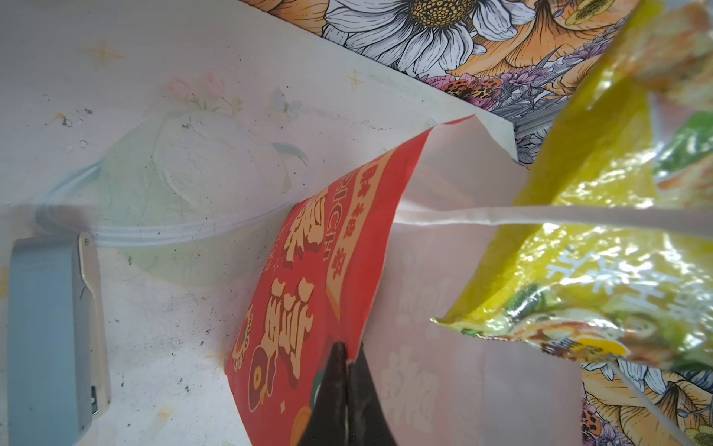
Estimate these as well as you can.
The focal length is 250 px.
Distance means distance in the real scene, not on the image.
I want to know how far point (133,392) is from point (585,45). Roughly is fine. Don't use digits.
eighty-six centimetres

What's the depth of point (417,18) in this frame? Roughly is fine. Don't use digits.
forty-one centimetres

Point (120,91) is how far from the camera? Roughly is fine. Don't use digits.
twenty-six centimetres

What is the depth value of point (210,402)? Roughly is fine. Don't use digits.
twenty-seven centimetres

